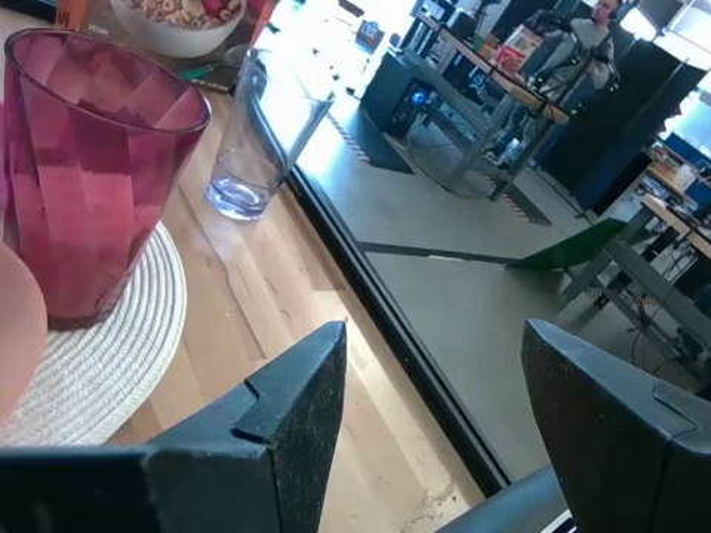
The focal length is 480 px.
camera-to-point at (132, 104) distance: 0.29 m
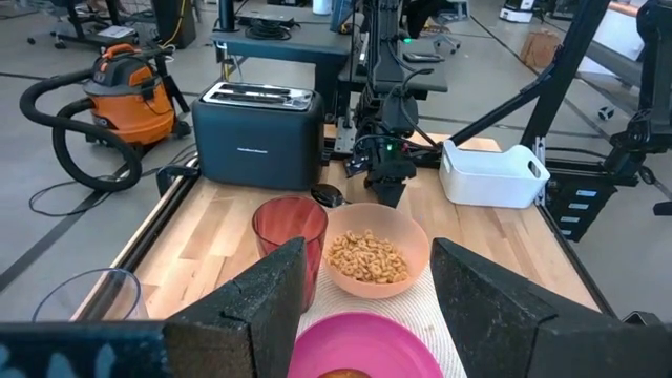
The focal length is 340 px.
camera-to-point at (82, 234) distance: 1.67 m
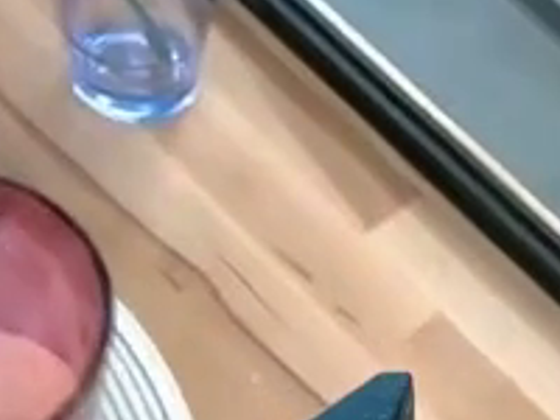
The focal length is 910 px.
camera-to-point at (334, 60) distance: 0.53 m
